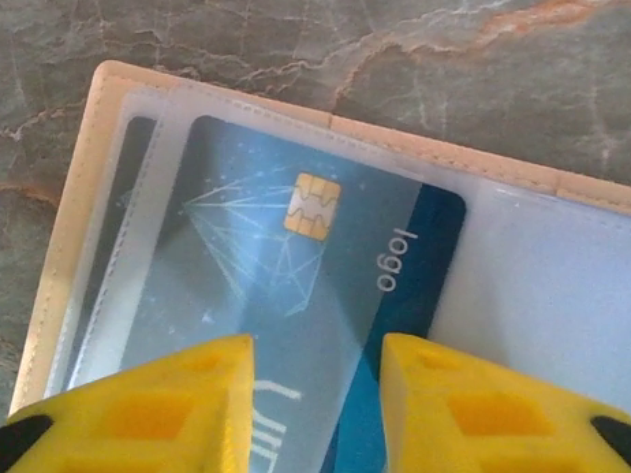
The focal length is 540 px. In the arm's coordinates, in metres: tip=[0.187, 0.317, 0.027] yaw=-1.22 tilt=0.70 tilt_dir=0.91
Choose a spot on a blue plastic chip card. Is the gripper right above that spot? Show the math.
Blue plastic chip card: at (299, 234)
Spot straight below the gripper: (326, 357)
Gap right in the image: about -0.005 m
Gap up in the image: about 0.022 m
Image right, in the arm's axes = (cos(yaw), sin(yaw)) = (cos(-1.22), sin(-1.22)) = (0.344, -0.939)
Image up, in the arm's axes = (-sin(yaw), cos(yaw)) = (0.939, 0.344)
Move = gap right * image right + gap up * image up = -0.005 * (0.344, -0.939) + 0.022 * (0.939, 0.344) = (0.019, 0.012) m
New position = tip + move = (0.187, 0.317) + (0.019, 0.012) = (0.206, 0.329) m
Length of the move = sqrt(0.019^2 + 0.012^2) = 0.022 m
Lined up (within 0.02 m)? 0.022 >= 0.02, so no
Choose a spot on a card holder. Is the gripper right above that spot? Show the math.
Card holder: at (586, 261)
Spot straight below the gripper: (326, 357)
Gap right in the image: about 0.043 m
Gap up in the image: about 0.017 m
Image right, in the arm's axes = (cos(yaw), sin(yaw)) = (cos(-1.22), sin(-1.22)) = (0.344, -0.939)
Image up, in the arm's axes = (-sin(yaw), cos(yaw)) = (0.939, 0.344)
Move = gap right * image right + gap up * image up = 0.043 * (0.344, -0.939) + 0.017 * (0.939, 0.344) = (0.031, -0.035) m
New position = tip + move = (0.187, 0.317) + (0.031, -0.035) = (0.218, 0.282) m
Length of the move = sqrt(0.031^2 + (-0.035)^2) = 0.047 m
Lined up (within 0.02 m)? 0.047 >= 0.02, so no
